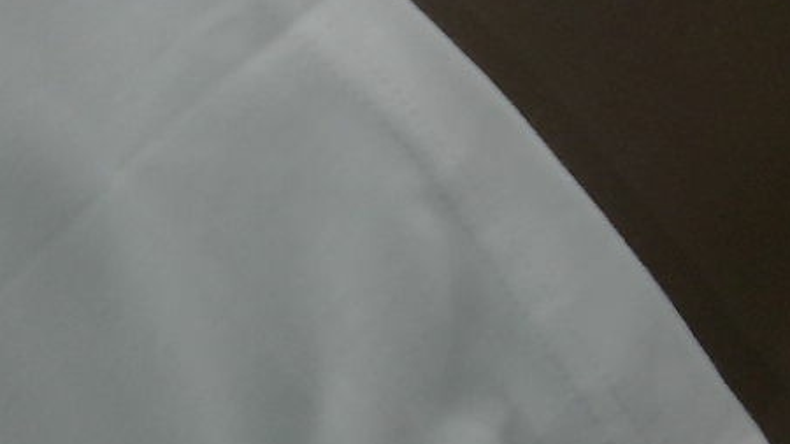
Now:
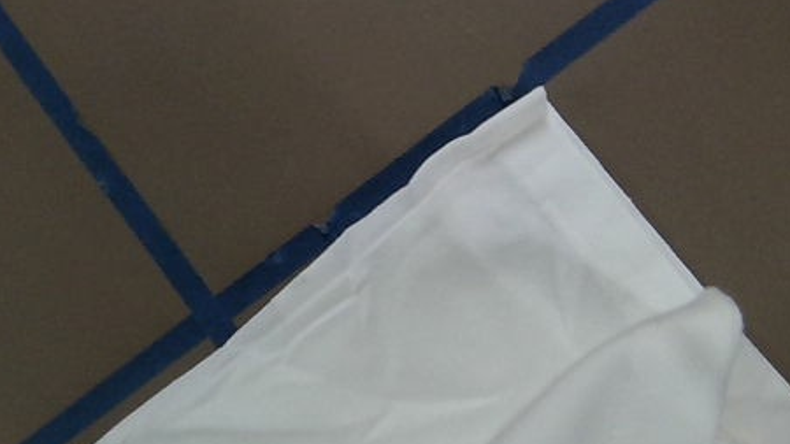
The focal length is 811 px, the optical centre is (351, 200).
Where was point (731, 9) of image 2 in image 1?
out of view
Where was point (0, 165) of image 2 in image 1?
out of view
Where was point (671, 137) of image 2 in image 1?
out of view
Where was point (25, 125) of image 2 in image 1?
out of view
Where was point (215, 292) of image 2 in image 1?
out of view
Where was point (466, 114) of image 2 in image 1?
out of view
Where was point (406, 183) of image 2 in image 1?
out of view
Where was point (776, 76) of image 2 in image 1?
out of view
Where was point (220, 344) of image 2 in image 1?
out of view
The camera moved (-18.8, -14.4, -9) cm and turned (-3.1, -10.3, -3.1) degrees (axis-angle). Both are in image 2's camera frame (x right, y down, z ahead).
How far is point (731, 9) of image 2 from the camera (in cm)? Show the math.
Match in image 1: out of view, so can't triangulate
Depth: about 26.1 cm
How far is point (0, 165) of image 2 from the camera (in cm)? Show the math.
Match in image 1: out of view, so can't triangulate
Depth: about 29.3 cm
